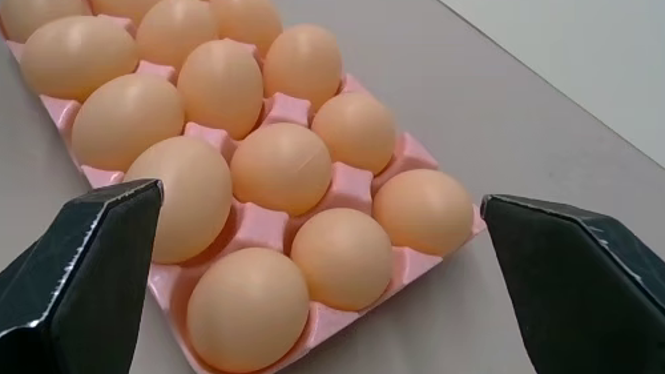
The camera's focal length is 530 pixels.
**Can you estimate how wide the eggs actually is?
(A) 0.062 metres
(B) 0.039 metres**
(B)

**What's the depth to the eggs?
(A) 0.064 metres
(B) 0.033 metres
(C) 0.122 metres
(D) 0.233 metres**
(D)

